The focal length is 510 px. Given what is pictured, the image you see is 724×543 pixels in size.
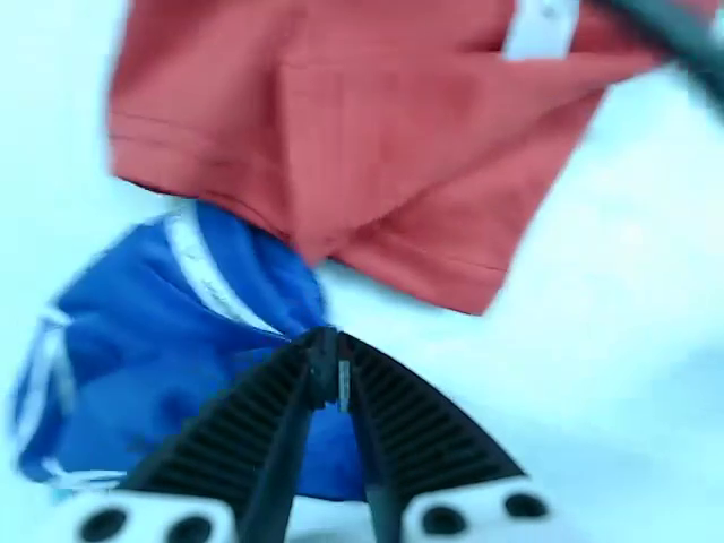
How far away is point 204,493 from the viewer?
0.266 feet

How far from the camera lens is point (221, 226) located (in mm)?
182

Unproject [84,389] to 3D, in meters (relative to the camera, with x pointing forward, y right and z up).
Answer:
(0.179, -0.096, -0.041)

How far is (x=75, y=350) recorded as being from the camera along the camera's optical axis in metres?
0.192

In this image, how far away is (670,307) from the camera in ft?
0.679

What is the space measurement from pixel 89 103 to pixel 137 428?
11.4cm

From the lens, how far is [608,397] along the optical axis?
226 millimetres

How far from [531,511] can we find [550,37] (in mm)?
137

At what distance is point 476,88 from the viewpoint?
0.519 ft

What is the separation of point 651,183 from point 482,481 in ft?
0.496

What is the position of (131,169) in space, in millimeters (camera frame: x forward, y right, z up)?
(144, -64, 29)

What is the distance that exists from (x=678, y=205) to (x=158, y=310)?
19.6 centimetres

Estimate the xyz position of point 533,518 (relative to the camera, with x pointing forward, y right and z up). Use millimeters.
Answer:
(76, 25, -36)

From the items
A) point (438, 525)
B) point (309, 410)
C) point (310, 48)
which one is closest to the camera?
point (438, 525)

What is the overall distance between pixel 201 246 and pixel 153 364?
44mm

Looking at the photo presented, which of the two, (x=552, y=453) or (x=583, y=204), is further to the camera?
(x=552, y=453)

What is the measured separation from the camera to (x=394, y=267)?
0.619ft

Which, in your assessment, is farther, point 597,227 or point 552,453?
point 552,453

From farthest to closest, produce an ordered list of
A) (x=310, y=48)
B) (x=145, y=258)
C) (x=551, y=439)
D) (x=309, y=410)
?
(x=551, y=439), (x=145, y=258), (x=310, y=48), (x=309, y=410)

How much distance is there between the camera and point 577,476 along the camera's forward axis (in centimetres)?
24.6

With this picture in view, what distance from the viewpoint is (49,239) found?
20.5cm

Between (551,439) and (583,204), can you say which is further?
(551,439)

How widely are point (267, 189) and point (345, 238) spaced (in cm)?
3.1
